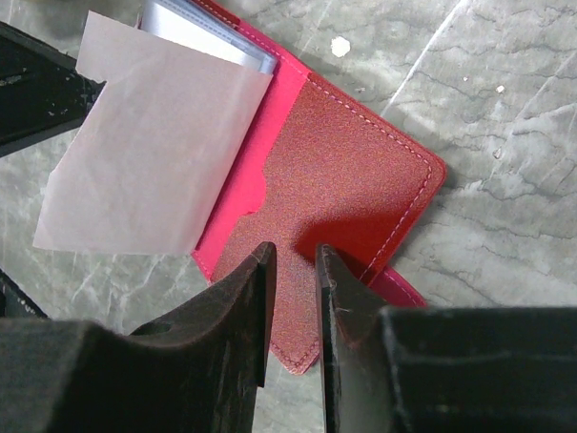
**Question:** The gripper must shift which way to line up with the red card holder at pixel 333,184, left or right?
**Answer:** Right.

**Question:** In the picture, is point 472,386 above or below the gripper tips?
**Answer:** Below.

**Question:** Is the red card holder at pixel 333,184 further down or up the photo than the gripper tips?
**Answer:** Up.

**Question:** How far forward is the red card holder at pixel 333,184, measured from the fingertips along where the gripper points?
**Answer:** ~18 mm.

